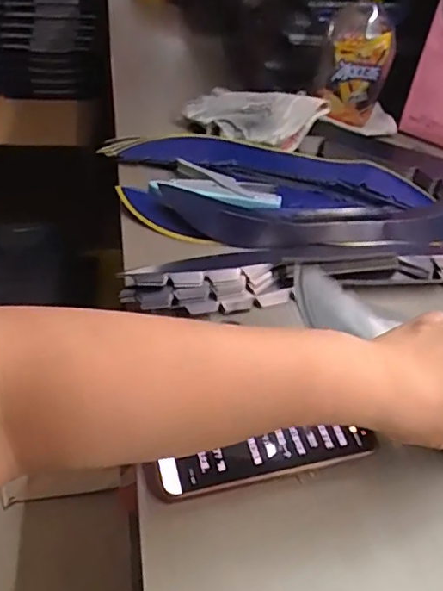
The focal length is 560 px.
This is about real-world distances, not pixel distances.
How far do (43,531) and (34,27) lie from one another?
4.789ft

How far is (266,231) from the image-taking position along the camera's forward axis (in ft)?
2.070

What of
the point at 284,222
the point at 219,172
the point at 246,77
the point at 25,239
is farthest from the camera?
the point at 25,239

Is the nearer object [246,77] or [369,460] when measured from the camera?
[369,460]

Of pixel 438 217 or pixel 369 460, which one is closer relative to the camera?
pixel 369 460

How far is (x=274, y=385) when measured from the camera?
0.301 meters

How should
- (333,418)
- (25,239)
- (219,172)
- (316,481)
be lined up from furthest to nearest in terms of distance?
(25,239), (219,172), (316,481), (333,418)

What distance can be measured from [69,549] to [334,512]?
0.882 metres

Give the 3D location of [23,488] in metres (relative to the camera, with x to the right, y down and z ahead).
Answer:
(-0.415, 0.405, 1.179)

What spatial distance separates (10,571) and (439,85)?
113.3cm

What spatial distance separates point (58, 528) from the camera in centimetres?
113.2

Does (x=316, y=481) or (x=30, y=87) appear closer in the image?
(x=316, y=481)

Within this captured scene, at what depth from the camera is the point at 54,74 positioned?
183.0 centimetres

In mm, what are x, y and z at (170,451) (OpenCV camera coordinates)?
(-30, 91, 328)

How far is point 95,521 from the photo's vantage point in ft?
3.719

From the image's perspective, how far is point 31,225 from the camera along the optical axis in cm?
175.8

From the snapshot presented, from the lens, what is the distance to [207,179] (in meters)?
0.677

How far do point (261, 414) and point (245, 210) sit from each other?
366 mm

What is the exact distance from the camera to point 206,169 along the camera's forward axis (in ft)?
2.301

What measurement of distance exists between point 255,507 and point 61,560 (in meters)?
0.869

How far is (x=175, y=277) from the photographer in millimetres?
508

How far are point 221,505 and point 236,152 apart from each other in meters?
0.492

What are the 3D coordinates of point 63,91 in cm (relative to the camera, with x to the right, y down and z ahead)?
(-53.1, -68.3, 186.4)
